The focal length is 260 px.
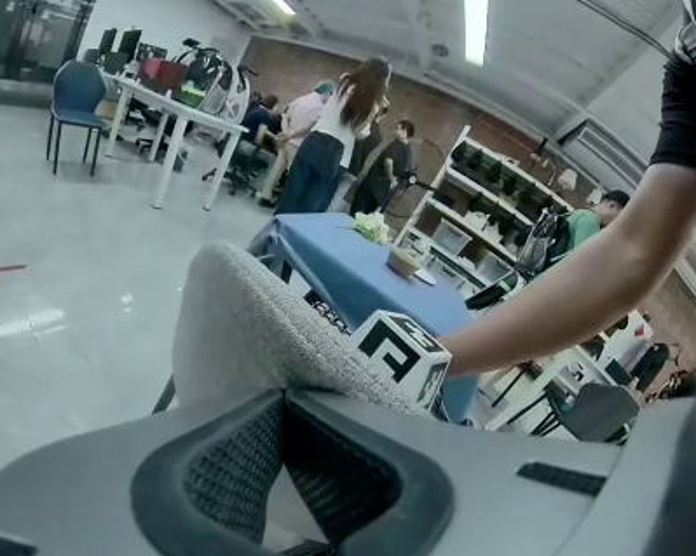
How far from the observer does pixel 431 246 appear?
3.48 metres

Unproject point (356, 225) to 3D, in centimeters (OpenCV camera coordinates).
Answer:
(4.0, -21.6, 109.3)

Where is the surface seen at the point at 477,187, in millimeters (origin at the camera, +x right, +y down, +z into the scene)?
(1631, -1080, 3139)

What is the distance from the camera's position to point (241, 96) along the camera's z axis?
1581 millimetres

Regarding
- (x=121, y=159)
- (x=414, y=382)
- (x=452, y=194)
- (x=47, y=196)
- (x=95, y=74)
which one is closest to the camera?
(x=414, y=382)

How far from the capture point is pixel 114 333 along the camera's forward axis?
736mm

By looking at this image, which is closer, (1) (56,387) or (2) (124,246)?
(1) (56,387)

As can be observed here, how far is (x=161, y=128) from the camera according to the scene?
2135 millimetres

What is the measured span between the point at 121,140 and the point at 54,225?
243.3cm

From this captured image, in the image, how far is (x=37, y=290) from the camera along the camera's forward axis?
585 mm

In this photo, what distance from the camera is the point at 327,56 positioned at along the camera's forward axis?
387.2 centimetres

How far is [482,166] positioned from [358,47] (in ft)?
9.55

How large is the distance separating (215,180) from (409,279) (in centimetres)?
193.0

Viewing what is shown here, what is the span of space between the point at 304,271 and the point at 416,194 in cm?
365.5

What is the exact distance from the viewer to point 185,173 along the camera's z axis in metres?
2.50

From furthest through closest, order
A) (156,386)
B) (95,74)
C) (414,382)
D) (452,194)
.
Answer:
(452,194) > (95,74) > (156,386) > (414,382)

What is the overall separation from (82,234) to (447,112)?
4643 mm

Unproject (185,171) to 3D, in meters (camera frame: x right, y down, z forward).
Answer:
(-1.853, -1.256, 2.532)

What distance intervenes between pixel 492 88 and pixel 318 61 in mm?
2983

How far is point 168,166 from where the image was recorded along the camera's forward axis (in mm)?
1453

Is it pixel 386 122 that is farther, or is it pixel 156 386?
pixel 386 122

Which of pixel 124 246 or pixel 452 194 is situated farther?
pixel 452 194

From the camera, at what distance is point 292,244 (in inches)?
25.40
